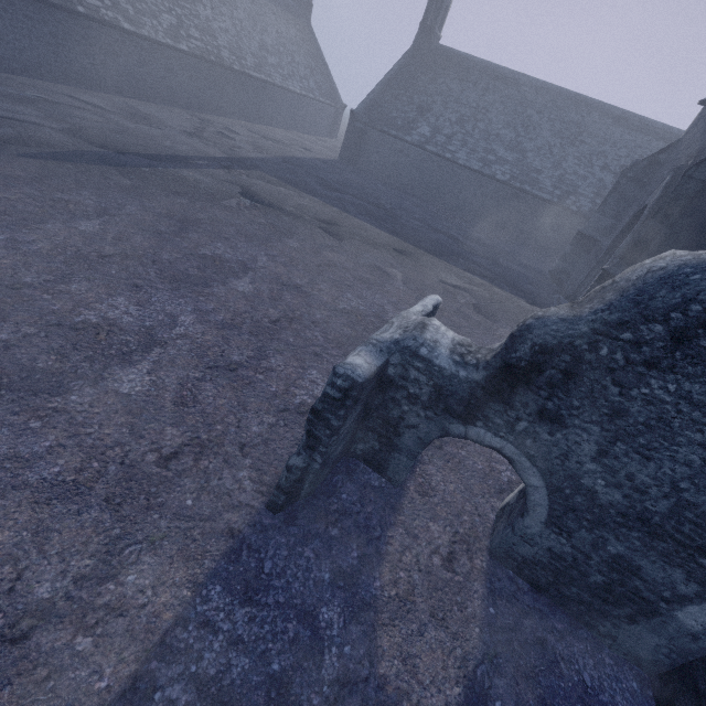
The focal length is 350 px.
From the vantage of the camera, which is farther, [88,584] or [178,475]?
[178,475]

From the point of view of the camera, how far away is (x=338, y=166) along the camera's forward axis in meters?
24.1

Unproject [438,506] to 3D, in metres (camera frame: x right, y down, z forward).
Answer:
(1.09, 1.97, 4.52)

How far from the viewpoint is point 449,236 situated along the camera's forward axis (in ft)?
58.4

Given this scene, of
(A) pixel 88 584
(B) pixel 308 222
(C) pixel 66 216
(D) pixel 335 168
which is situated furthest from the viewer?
(D) pixel 335 168

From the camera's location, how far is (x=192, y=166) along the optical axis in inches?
508

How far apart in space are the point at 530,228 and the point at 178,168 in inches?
818

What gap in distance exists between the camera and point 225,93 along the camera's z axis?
2448 centimetres

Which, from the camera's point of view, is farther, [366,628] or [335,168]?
[335,168]

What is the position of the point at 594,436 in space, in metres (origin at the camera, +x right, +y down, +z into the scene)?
(2.17, 0.75, 3.17)

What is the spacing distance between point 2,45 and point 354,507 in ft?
75.3

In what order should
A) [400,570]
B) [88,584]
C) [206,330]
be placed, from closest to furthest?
1. [88,584]
2. [400,570]
3. [206,330]

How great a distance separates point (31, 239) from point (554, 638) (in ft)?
31.2

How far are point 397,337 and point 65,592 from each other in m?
3.57

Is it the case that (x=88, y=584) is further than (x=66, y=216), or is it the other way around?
(x=66, y=216)

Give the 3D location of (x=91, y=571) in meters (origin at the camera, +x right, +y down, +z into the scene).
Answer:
(-2.14, 1.79, 2.89)

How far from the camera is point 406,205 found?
2070cm

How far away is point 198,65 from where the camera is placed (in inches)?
861

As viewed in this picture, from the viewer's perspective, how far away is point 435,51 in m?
26.2

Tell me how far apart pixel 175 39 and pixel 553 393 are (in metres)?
27.8

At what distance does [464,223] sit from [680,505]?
22161 mm

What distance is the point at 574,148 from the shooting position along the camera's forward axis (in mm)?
22953

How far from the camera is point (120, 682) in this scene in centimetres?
247
